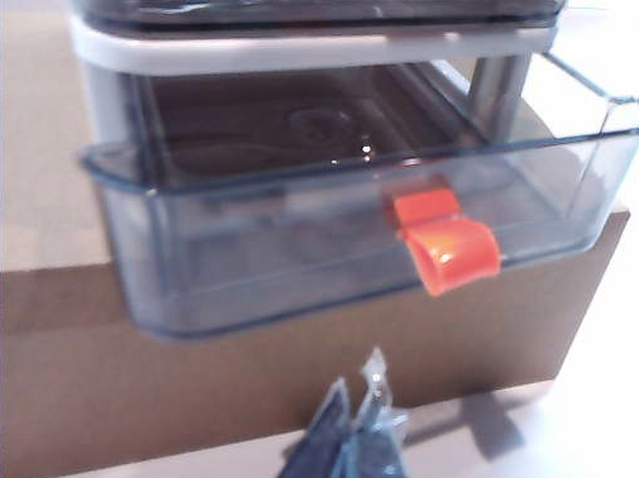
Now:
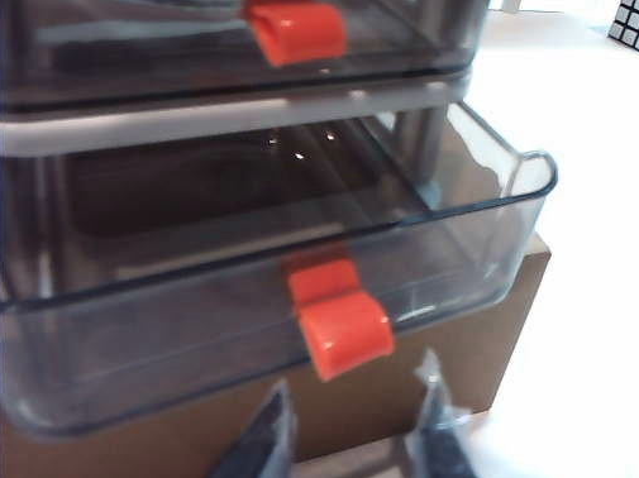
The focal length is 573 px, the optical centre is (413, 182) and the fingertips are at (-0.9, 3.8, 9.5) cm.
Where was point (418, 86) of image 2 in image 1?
[507, 32]
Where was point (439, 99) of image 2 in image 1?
[526, 47]
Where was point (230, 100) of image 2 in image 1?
[333, 34]
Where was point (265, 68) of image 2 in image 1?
[369, 3]
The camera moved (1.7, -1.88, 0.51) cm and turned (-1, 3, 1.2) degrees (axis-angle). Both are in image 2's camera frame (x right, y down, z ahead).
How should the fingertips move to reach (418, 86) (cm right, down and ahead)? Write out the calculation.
Same point in image 1: (507, 32)
Lens distortion: small
Corrected for the turn = (507, 32) rotated by (1, -3, -1.2) degrees = (474, 21)
Parallax in y = 21 - 86 = -65 px
Pixels from centre = 21 - 182 = -161 px
Depth = (focal length * move down - pixels from centre * move ahead) / parallax = (573 * (-1.88) - (-161) * 0.51) / (-65) = (-1077.24 - (-82.11)) / (-65) = -995.13 / (-65) = 15.3 cm
Right of the camera = (x - centre x) * depth / focal length = (418 - 413) * 15.3 / 573 = 0.1 cm
Down from the camera = (y - centre y) * depth / focal length = (86 - 182) * 15.3 / 573 = -2.6 cm
Offset = (right, down, depth) - fingertips = (0.1, -2.6, 15.3) - (-0.9, 3.8, 9.5) = (1.0, -6.4, 5.8) cm
Between the fingers? no
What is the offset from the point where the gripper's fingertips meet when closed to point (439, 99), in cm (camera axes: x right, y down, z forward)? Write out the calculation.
Same point in image 1: (526, 47)
Lens distortion: small
Corrected for the turn = (526, 47) rotated by (1, -3, -1.2) degrees = (493, 36)
Parallax in y = 36 - 99 = -63 px
Pixels from centre = 36 - 182 = -146 px
Depth = (focal length * move down - pixels from centre * move ahead) / parallax = (573 * (-1.88) - (-146) * 0.51) / (-63) = (-1077.24 - (-74.46)) / (-63) = -1002.78 / (-63) = 15.9 cm
Right of the camera = (x - centre x) * depth / focal length = (439 - 413) * 15.9 / 573 = 0.7 cm
Down from the camera = (y - centre y) * depth / focal length = (99 - 182) * 15.9 / 573 = -2.3 cm
Offset = (right, down, depth) - fingertips = (0.7, -2.3, 15.9) - (-0.9, 3.8, 9.5) = (1.6, -6.1, 6.4) cm
Between the fingers? no
